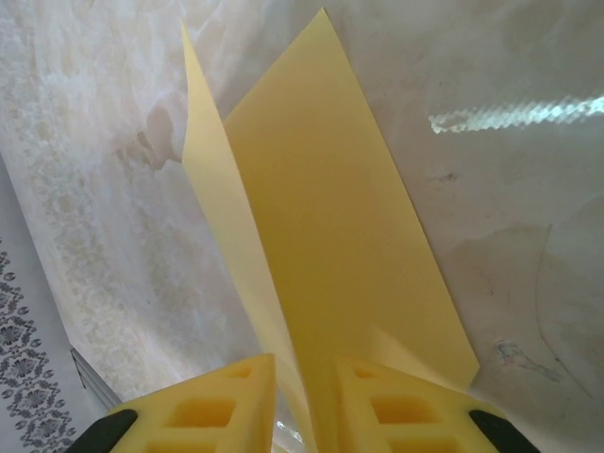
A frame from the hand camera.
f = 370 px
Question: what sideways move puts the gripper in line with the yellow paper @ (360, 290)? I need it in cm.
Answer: That's 1.6 centimeters to the right.

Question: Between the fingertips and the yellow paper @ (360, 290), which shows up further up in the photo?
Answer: The yellow paper @ (360, 290) is further up in the photo.

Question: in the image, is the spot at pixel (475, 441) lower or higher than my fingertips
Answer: In the image, the spot at pixel (475, 441) appears lower than the fingertips.

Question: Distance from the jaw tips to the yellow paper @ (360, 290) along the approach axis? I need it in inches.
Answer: Something like 0.8 inches.

